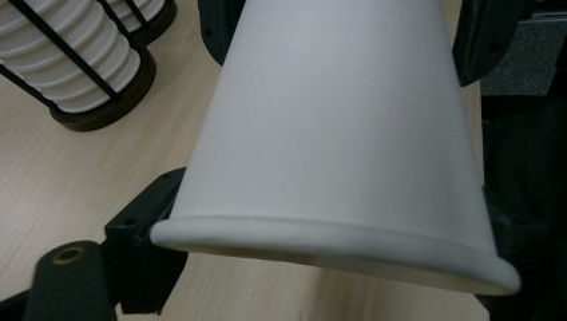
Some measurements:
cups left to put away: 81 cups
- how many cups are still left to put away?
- there are 81 cups left to put away.
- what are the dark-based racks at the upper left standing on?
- they're standing on a light wood-look tabletop.
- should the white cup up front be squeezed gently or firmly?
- gently
- distance camera the cup racks at x=100, y=106
- 25.1 cm
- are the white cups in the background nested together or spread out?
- nested together
